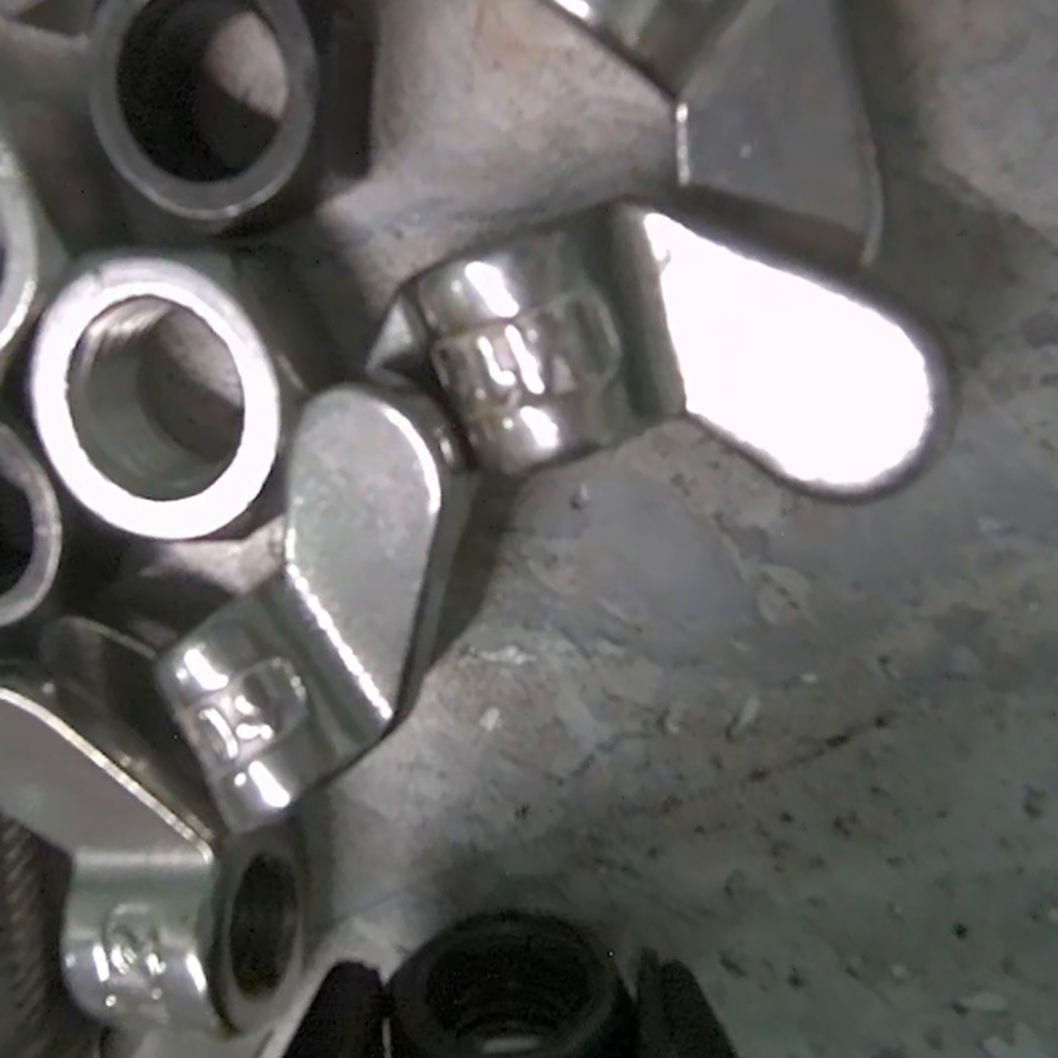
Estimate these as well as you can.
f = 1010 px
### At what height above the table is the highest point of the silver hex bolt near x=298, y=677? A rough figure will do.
Its top is 0.02 m up.

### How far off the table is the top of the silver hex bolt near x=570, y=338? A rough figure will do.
Its top is 0.02 m up.

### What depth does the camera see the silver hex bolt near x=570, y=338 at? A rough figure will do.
The camera is 0.07 m from the silver hex bolt near x=570, y=338.

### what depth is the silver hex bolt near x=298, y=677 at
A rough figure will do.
0.08 m from the camera.

